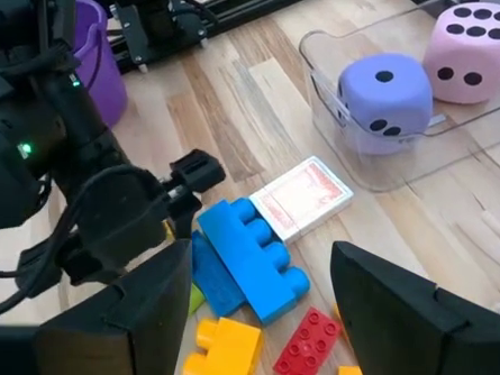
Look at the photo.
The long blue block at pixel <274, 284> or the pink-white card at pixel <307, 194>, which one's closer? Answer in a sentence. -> Of the pink-white card at pixel <307, 194> and the long blue block at pixel <274, 284>, the camera is closer to the long blue block.
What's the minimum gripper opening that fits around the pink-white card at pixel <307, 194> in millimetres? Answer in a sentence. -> The pink-white card at pixel <307, 194> has a width of 89 mm.
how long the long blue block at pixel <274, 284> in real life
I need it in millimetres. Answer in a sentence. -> In real life, the long blue block at pixel <274, 284> is about 130 mm long.
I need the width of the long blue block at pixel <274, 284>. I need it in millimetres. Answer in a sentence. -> The width of the long blue block at pixel <274, 284> is 54 mm.
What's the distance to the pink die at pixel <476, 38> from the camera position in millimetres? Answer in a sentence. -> The camera sees the pink die at pixel <476, 38> at a depth of 370 mm.
